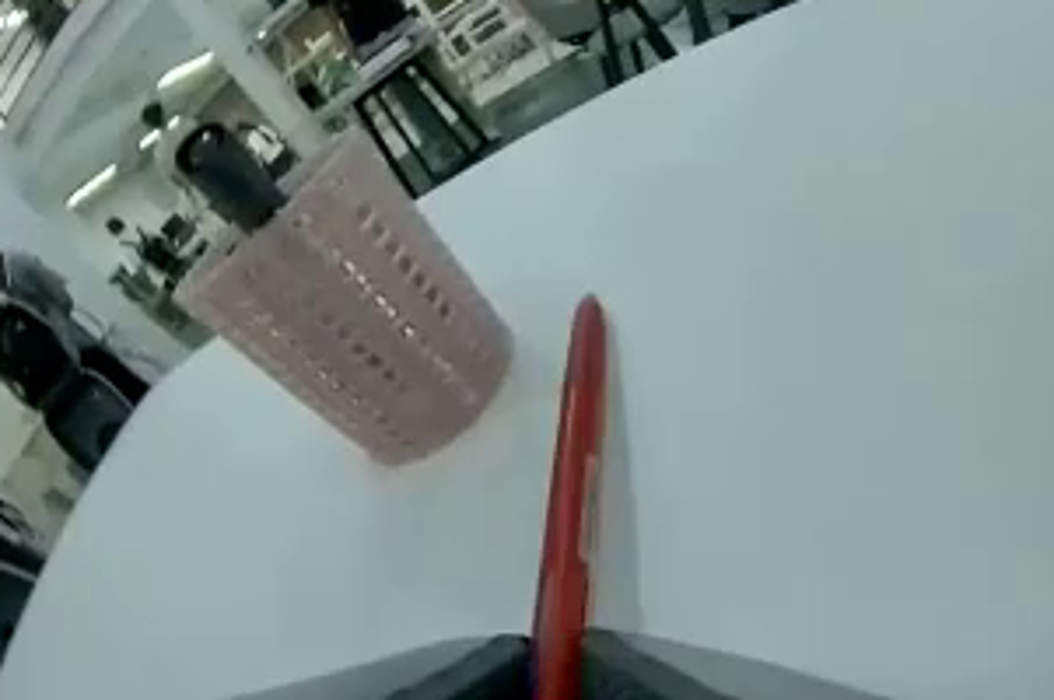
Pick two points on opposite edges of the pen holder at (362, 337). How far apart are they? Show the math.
Physical span ~ 7.6 cm
Opposite edges: (289, 390), (442, 241)
Span in the image = sqrt((442 - 289)**2 + (390 - 241)**2) = 214 px
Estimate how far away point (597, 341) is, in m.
0.181
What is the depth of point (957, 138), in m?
0.161
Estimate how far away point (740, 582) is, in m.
0.111
